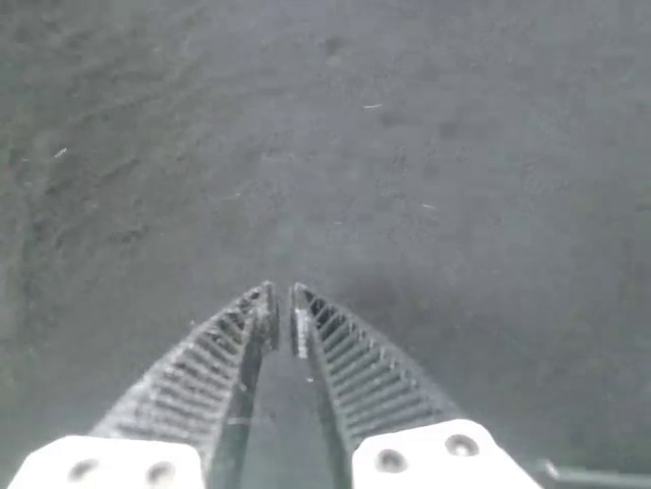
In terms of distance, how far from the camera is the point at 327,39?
0.16m

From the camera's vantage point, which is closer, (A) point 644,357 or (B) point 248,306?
(B) point 248,306

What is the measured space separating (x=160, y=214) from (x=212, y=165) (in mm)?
24

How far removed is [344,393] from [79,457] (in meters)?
0.05

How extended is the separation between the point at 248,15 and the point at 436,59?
0.07 meters

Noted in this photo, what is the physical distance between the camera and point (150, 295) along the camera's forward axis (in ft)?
0.50

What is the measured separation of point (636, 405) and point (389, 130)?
4.80 inches

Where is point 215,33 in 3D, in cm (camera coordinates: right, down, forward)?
(-3.6, -6.9, 15.8)

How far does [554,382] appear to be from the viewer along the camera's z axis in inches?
5.98

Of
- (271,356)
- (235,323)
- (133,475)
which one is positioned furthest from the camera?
(271,356)

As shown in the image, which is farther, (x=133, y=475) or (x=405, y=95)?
(x=405, y=95)

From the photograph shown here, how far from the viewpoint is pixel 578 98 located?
0.516ft

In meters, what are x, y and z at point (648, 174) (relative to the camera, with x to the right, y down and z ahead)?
(0.111, -0.021, 0.156)

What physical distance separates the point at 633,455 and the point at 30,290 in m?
0.21

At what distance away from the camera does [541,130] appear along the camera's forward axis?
0.514 ft

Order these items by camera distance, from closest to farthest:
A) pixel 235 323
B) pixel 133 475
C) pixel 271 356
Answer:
1. pixel 133 475
2. pixel 235 323
3. pixel 271 356

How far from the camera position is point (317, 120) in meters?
0.16

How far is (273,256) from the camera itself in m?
0.15

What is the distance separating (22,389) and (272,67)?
135 millimetres

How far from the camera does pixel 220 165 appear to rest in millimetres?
156

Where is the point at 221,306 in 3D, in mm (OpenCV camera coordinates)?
(-33, 23, 154)

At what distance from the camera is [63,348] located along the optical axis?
15.3cm

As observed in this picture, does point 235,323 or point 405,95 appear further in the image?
point 405,95
